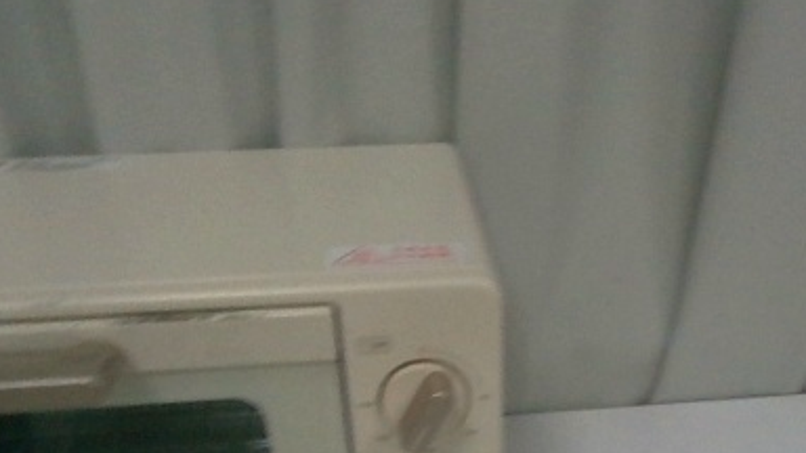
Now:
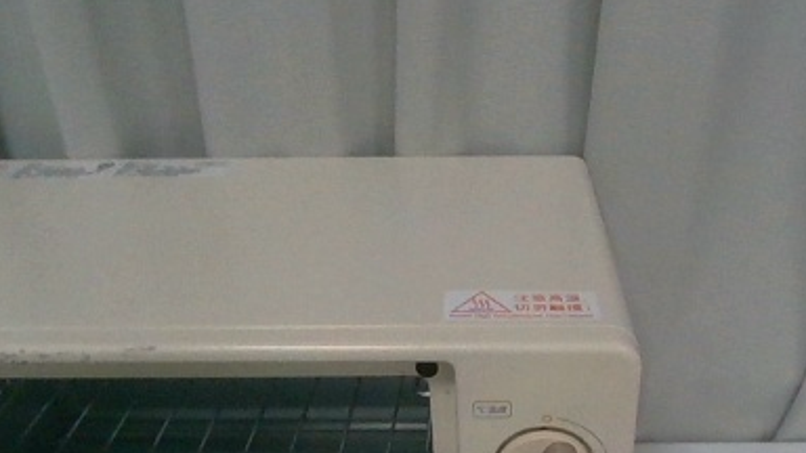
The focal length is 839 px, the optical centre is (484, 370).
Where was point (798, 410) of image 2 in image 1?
[666, 373]
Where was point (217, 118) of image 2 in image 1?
[107, 117]
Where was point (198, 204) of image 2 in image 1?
[93, 192]
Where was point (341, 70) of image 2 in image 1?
[224, 68]
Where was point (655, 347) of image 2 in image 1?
[533, 320]
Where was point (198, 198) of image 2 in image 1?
[92, 187]
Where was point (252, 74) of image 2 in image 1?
[140, 74]
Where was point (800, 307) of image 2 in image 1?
[659, 276]
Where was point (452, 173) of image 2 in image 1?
[333, 159]
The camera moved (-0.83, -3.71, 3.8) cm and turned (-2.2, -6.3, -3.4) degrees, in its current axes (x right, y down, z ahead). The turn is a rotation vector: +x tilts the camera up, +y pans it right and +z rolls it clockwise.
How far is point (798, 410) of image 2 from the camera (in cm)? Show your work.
Match in image 1: (666, 373)
Lens distortion: small
Corrected for the turn = (666, 373) rotated by (2.2, 6.3, 3.4) degrees = (766, 354)
Parallax in y = 354 - 410 = -56 px
Pixels from centre = 354 - 370 = -16 px
Depth = (focal length · move down - pixels from centre · move ahead) / parallax = (839 · (-3.71) - (-16) · 3.8) / (-56) = (-3112.69 - (-60.8)) / (-56) = -3051.89 / (-56) = 54.5 cm
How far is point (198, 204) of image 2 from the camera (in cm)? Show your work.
Match in image 1: (93, 192)
Lens distortion: small
Corrected for the turn = (93, 192) rotated by (2.2, 6.3, 3.4) degrees = (209, 147)
Parallax in y = 147 - 204 = -57 px
Pixels from centre = 147 - 370 = -223 px
Depth = (focal length · move down - pixels from centre · move ahead) / parallax = (839 · (-3.71) - (-223) · 3.8) / (-57) = (-3112.69 - (-847.4)) / (-57) = -2265.29 / (-57) = 39.7 cm
